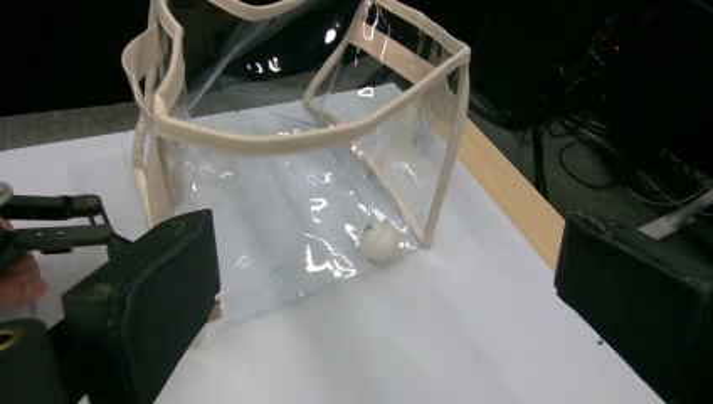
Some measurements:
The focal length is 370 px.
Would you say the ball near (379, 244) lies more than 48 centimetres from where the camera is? No.
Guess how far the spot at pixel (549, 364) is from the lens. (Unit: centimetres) 33.6 centimetres.
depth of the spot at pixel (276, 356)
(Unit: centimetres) 30.1 centimetres.
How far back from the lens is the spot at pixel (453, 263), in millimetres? 386 millimetres.
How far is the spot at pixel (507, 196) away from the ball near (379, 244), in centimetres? 22.7 centimetres.
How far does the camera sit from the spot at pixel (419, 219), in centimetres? 41.0 centimetres.
